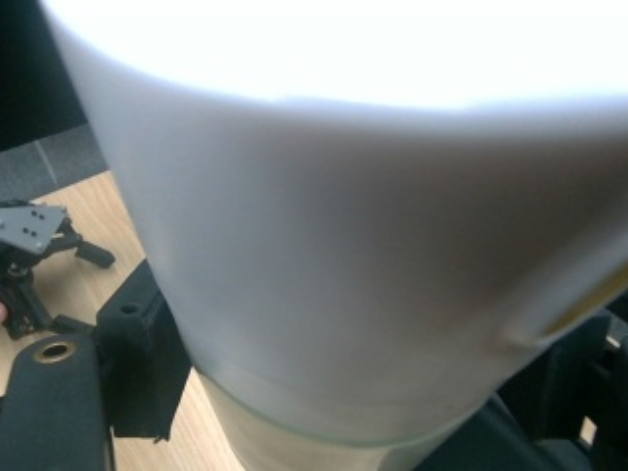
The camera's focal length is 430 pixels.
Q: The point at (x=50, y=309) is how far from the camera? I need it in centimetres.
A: 43.2 cm
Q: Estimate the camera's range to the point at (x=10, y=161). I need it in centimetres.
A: 145.5 cm
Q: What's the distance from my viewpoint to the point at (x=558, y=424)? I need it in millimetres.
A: 76 mm
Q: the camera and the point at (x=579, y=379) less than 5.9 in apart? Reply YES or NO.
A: YES
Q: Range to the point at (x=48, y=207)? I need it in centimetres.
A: 37.2 cm
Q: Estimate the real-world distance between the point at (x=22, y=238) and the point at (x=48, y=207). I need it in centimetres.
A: 4.0 cm
